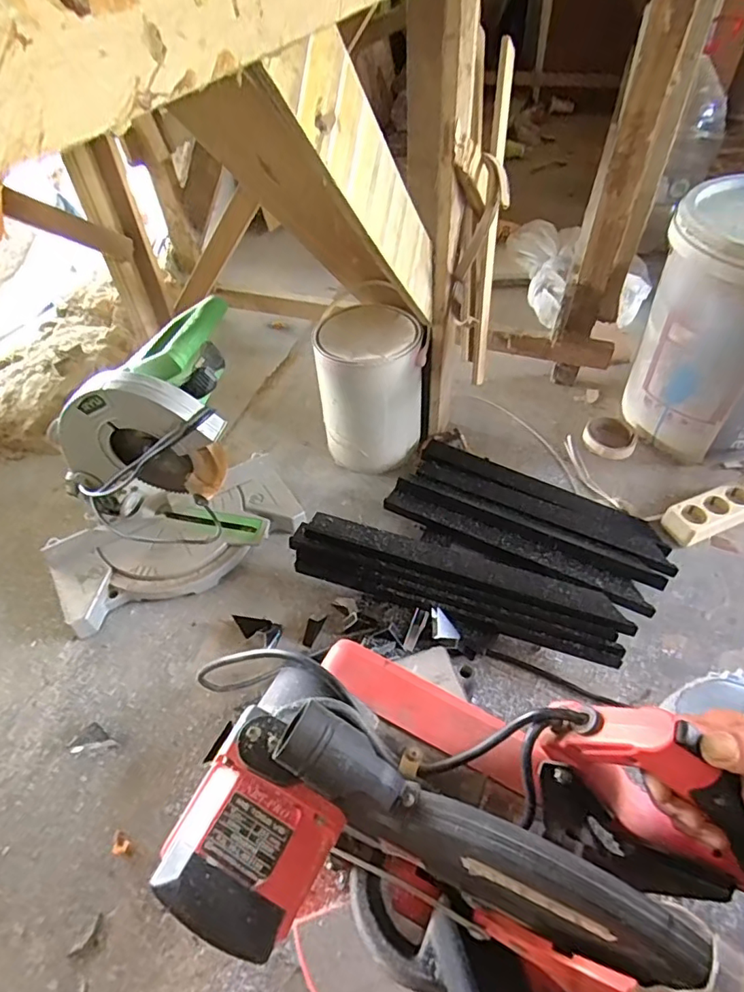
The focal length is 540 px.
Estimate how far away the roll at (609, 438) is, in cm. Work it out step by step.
Edges: (581, 439), (638, 439)
True size ≈ 10.5 cm
Size in the image = 638 - 581 = 57 px
Depth = focal length × true size / size in the image = 540 × 10.5 / 57 = 99.5 cm
